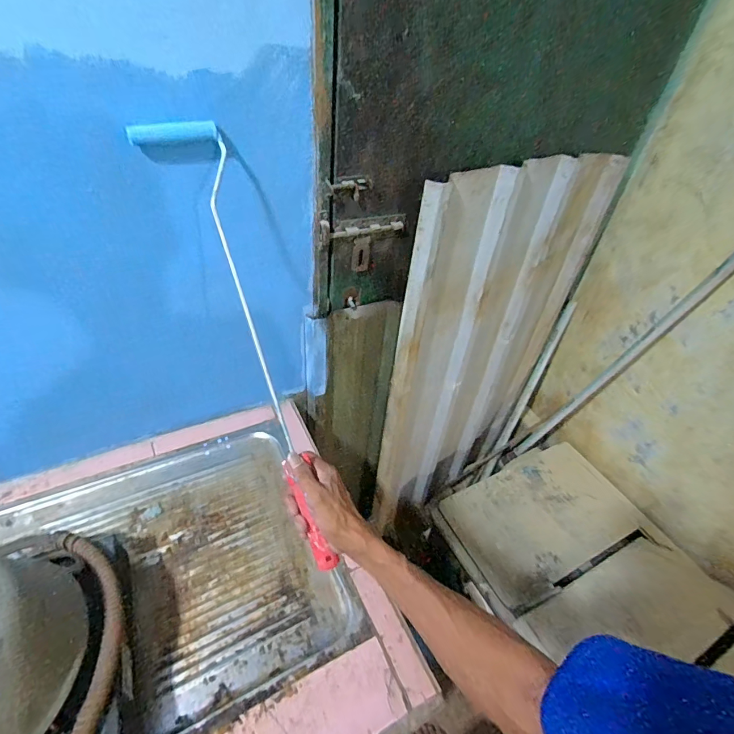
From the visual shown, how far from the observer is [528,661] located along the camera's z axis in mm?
380

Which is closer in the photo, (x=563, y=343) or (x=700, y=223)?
(x=700, y=223)

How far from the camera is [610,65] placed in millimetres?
740

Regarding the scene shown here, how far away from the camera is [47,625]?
464 millimetres

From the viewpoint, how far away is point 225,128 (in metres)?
0.557

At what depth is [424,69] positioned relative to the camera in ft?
2.089

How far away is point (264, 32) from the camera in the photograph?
0.507 m

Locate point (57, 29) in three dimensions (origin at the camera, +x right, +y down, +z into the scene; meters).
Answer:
(-0.325, -0.354, 0.431)

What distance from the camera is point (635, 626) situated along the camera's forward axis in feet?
3.277

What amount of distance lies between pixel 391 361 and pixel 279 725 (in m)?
0.669

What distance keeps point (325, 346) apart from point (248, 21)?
525 mm

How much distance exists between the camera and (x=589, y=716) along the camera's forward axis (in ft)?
1.050

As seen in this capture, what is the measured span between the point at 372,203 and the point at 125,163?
378mm

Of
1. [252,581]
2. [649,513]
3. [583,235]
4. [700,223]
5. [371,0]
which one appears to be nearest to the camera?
[371,0]

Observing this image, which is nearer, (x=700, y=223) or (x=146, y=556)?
(x=146, y=556)

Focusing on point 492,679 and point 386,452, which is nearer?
point 492,679

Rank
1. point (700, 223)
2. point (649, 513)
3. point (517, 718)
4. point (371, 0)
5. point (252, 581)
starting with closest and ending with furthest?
point (517, 718) → point (371, 0) → point (252, 581) → point (700, 223) → point (649, 513)

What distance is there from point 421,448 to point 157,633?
0.844m

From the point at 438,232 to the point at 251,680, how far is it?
2.456 ft

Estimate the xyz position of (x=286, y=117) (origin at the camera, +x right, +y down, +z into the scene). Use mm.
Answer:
(-113, -352, 579)

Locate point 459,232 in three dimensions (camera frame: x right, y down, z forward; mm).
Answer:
(176, -256, 783)

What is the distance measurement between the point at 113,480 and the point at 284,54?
757 mm

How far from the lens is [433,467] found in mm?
1404
